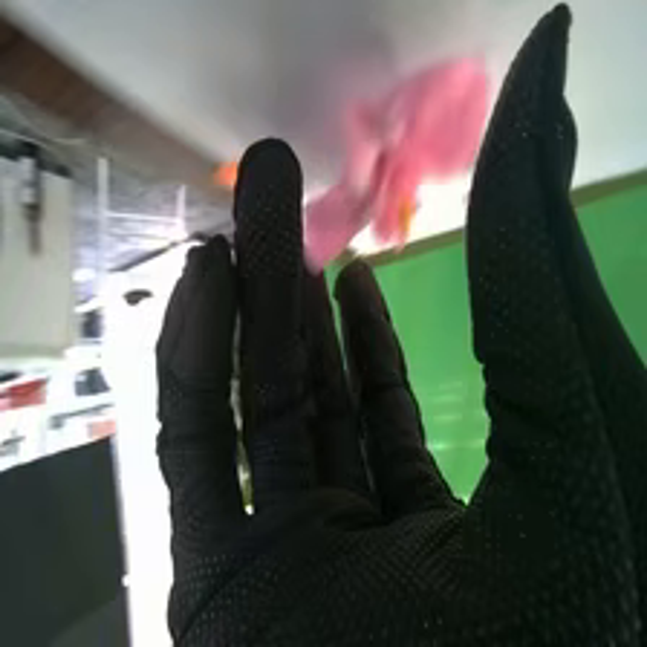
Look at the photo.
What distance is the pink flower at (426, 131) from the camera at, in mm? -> Approximately 126 mm.
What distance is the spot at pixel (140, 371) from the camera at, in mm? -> Approximately 2595 mm.
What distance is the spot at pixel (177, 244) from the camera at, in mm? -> Approximately 2624 mm.
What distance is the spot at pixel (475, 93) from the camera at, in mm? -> Approximately 120 mm.
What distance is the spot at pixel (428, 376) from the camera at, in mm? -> Approximately 1165 mm.
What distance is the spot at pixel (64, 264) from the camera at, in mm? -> Approximately 1648 mm.
